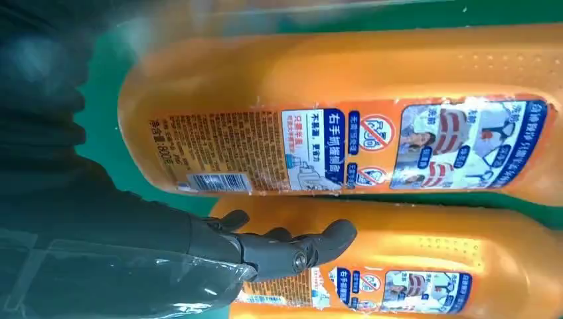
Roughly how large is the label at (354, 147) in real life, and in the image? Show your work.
Physical span ≈ 16.0 cm
Opposite edges: (157, 155), (538, 140)
Span in the image = √((538 - 157)² + (155 - 140)²) = 381 px
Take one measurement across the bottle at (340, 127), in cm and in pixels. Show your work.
Physical span ≈ 7.2 cm
Opposite edges: (340, 33), (340, 193)
Span in the image = 193 - 33 = 160 px
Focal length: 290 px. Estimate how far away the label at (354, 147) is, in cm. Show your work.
Depth = focal length · physical span / span in the image = 290 · 16.0 / 381 = 12.2 cm
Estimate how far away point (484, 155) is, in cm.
11.5
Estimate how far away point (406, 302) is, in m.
0.19
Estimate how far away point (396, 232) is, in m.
0.18
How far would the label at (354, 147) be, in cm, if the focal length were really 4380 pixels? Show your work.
Depth = focal length · physical span / span in the image = 4380 · 16.0 / 381 = 183.9 cm
